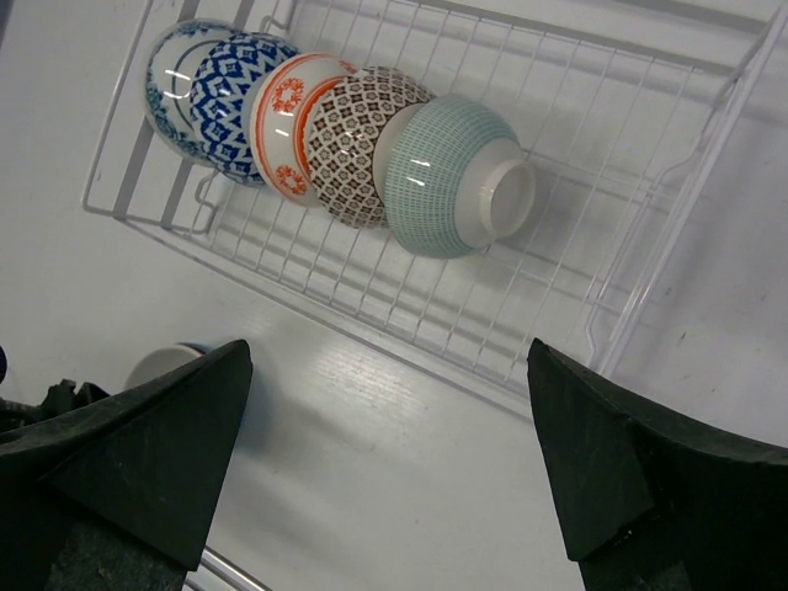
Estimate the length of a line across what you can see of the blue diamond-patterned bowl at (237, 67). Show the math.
Real size ≈ 10.1 cm
Opposite edges: (219, 168), (254, 34)
Apparent size = √((254 - 219)² + (168 - 34)²) = 138 px
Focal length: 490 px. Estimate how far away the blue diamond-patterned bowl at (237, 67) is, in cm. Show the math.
Distance from the camera = focal length · real size / apparent size = 490 · 10.1 / 138 = 35.9 cm
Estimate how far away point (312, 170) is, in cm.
32.7
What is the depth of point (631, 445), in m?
0.080
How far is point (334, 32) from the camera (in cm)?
46.0
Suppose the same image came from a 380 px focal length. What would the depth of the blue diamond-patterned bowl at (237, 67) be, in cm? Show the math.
Distance from the camera = focal length · real size / apparent size = 380 · 10.1 / 138 = 27.8 cm
